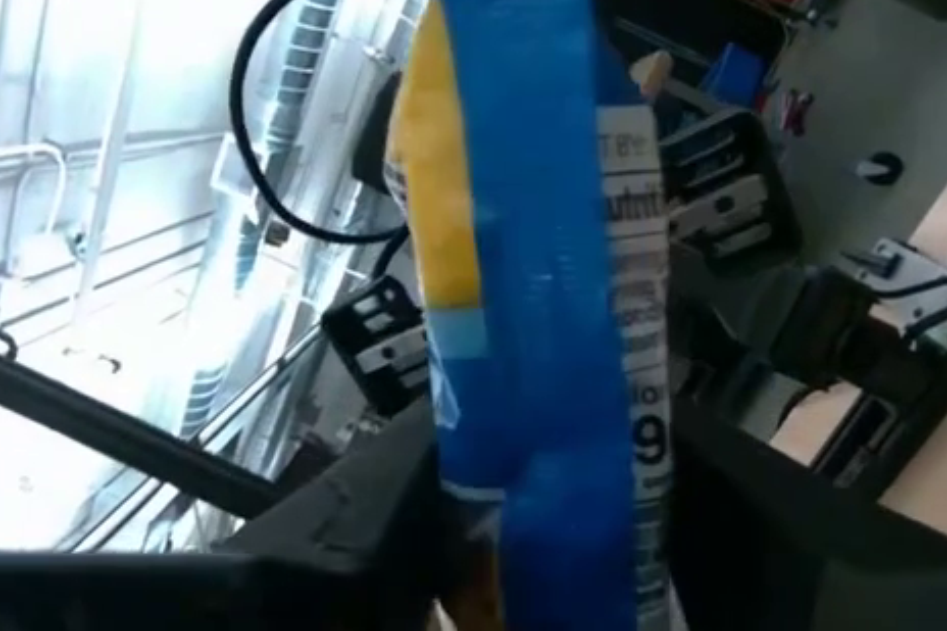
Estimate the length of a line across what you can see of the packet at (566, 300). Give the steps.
Actual span ~ 2.8 cm
Endpoints: (428, 317), (665, 289)
Span in pixels = sqrt((665 - 428)**2 + (317 - 289)**2) = 239 px
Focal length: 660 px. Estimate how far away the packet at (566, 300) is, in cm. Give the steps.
Depth = focal length * actual span / span in pixels = 660 * 2.8 / 239 = 7.7 cm
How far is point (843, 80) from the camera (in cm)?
328.4
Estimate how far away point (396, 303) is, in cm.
27.6
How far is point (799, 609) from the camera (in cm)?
6.1
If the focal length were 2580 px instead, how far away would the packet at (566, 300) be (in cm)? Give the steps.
Depth = focal length * actual span / span in pixels = 2580 * 2.8 / 239 = 30.2 cm
